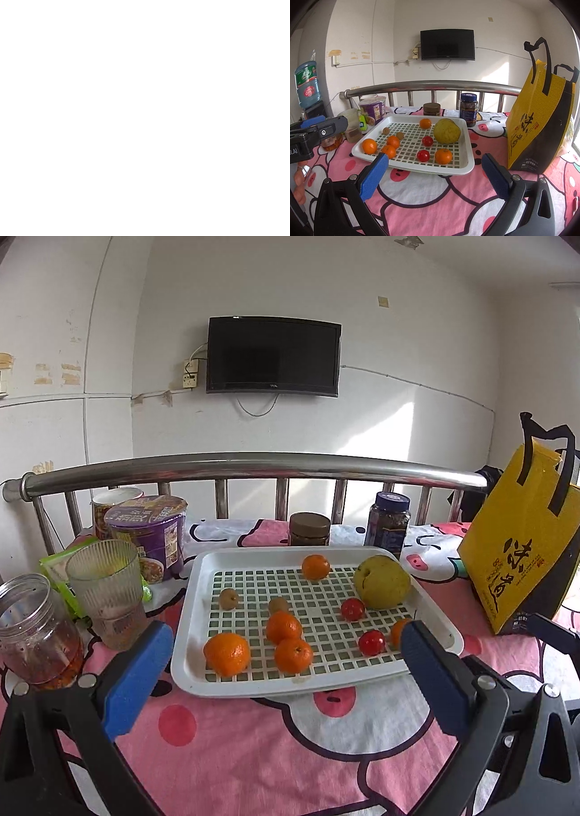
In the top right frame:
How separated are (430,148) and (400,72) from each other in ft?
5.315

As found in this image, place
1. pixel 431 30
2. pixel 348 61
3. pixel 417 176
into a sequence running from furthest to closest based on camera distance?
pixel 431 30, pixel 348 61, pixel 417 176

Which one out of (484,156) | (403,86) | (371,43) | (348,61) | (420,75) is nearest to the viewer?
(484,156)

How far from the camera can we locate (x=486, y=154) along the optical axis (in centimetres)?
10.0

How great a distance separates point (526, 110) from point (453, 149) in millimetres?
224

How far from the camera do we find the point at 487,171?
92 mm

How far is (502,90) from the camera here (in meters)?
0.530

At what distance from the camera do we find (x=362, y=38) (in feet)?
2.507

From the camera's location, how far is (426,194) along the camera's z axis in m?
0.182

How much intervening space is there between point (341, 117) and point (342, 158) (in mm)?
262

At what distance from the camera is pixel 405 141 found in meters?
0.324

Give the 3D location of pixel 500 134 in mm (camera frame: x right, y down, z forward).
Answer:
(246, 47, 358)

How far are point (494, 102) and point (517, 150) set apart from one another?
158.7cm

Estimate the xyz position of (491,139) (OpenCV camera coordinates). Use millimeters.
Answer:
(188, 61, 332)

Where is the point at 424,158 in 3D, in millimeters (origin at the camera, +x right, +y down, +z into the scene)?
(-22, 82, 238)

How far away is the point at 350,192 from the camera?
4.5 centimetres

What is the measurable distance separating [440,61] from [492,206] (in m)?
1.632

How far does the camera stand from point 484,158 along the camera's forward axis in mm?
102

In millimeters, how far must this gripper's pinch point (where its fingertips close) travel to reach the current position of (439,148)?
172

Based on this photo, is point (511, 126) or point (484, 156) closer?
point (484, 156)

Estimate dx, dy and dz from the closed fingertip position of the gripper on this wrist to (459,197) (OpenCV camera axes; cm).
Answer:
(4.7, 10.8, 4.3)

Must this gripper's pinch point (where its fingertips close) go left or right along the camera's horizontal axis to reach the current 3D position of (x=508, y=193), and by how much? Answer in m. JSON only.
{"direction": "right", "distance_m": 0.051}

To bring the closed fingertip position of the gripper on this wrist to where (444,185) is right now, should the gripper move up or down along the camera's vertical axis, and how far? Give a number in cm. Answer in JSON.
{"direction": "down", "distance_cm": 9.5}

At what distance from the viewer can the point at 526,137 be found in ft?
0.579

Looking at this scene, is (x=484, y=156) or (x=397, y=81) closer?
(x=484, y=156)

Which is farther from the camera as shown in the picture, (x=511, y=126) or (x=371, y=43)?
(x=371, y=43)

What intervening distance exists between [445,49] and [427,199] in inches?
61.66
